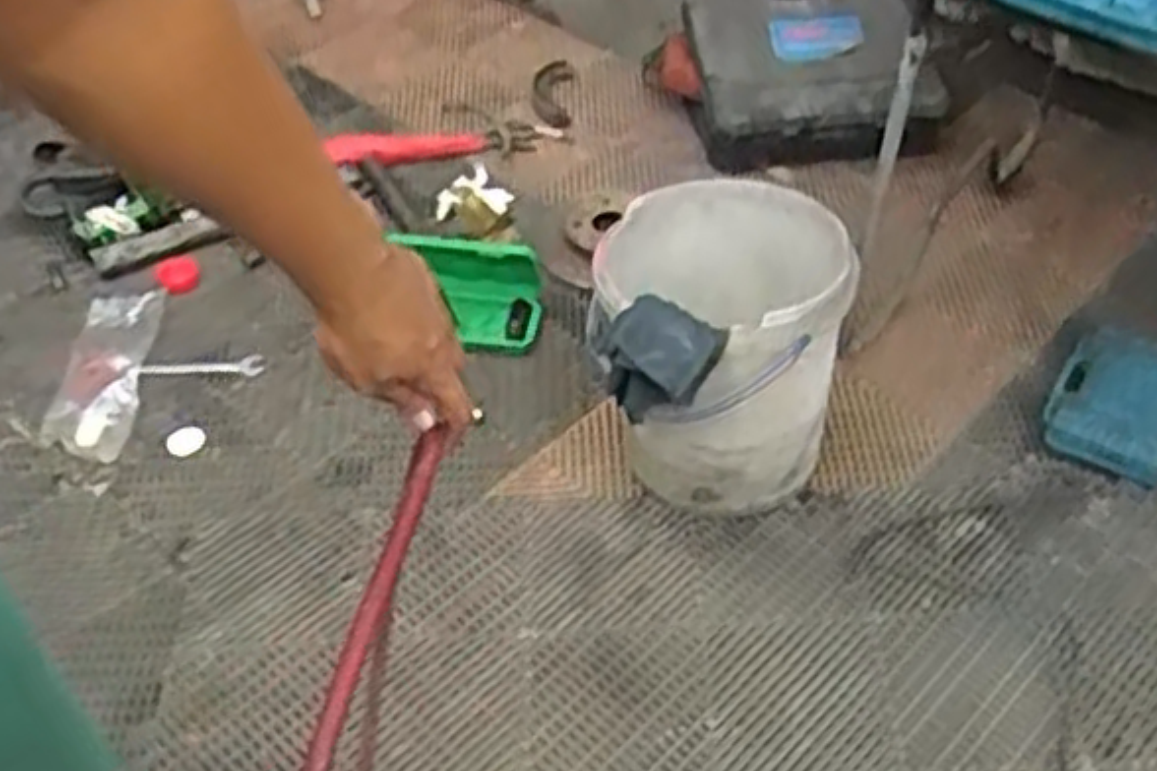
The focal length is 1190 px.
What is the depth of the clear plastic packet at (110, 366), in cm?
162.6
